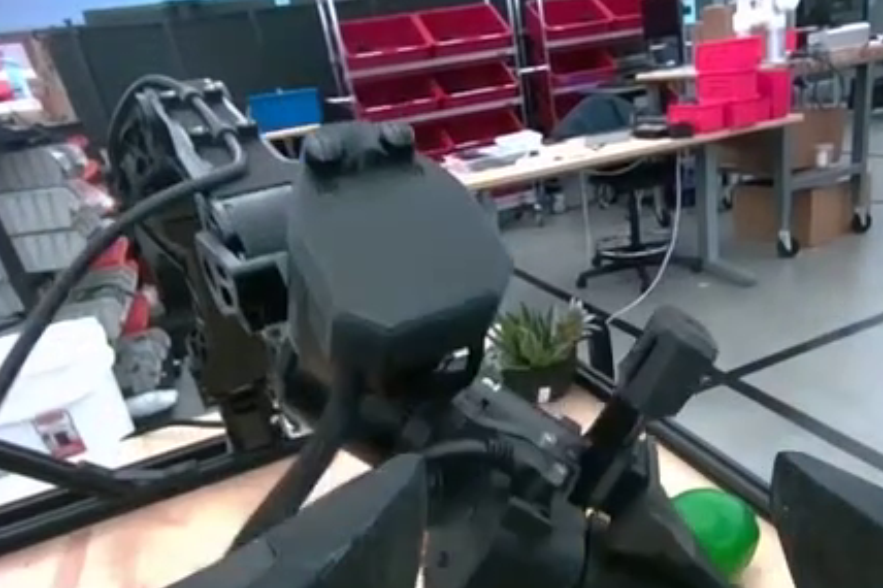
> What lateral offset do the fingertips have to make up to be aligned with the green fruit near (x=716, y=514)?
right: 4.6 inches
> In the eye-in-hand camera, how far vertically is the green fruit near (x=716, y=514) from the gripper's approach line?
down: 8.1 inches
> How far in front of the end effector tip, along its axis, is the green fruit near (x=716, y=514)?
about 11.9 inches
